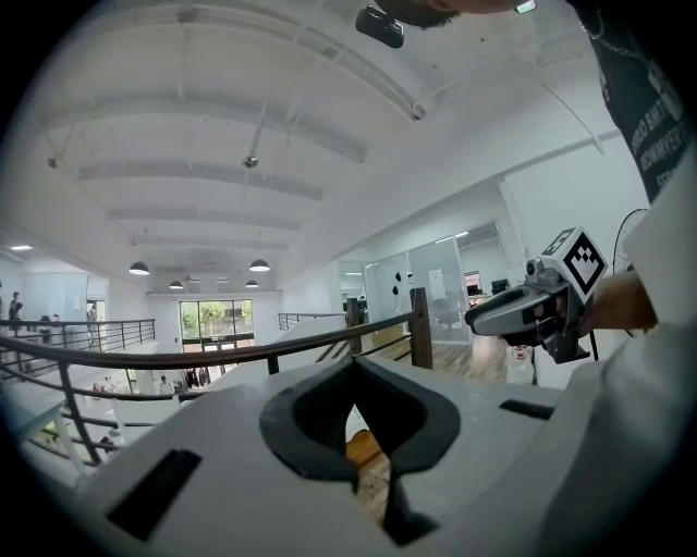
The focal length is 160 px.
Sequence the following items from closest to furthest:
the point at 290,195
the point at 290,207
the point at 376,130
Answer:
the point at 376,130 < the point at 290,195 < the point at 290,207

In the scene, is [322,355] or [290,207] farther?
[290,207]

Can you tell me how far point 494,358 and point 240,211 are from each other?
21.297 feet

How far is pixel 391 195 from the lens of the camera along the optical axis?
2257mm

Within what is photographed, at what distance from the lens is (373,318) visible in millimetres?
4932

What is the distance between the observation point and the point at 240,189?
119.53 inches

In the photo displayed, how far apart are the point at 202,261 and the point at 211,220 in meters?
2.735

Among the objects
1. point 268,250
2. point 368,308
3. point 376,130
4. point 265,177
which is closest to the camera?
point 376,130

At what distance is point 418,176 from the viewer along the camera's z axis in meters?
1.881

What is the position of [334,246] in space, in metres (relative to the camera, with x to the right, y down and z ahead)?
(-0.326, -0.648, 3.471)

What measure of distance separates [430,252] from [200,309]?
837.7cm

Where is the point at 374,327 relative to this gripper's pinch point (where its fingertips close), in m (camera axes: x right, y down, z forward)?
(0.194, 0.381, 1.231)

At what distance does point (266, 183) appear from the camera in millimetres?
3069

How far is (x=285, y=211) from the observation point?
14.040 feet

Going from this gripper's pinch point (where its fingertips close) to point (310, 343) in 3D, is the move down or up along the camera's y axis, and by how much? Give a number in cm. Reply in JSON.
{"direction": "down", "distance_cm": 37.5}

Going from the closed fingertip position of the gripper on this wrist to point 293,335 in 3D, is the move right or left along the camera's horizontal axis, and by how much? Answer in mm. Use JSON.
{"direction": "left", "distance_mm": 875}

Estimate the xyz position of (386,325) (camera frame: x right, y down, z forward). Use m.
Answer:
(0.330, 0.454, 1.455)

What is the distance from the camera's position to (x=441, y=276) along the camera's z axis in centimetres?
363.0

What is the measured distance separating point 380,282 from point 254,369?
4.179m

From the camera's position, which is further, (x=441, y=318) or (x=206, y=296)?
(x=206, y=296)

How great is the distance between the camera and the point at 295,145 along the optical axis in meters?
2.173

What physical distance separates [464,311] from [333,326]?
2.861m

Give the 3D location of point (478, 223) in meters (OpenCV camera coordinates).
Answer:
(2.746, -1.137, 2.905)

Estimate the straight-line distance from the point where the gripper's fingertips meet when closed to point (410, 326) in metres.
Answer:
1.906

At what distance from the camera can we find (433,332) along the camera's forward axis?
148.94 inches

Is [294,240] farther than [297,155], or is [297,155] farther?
[294,240]

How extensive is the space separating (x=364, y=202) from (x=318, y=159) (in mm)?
1286
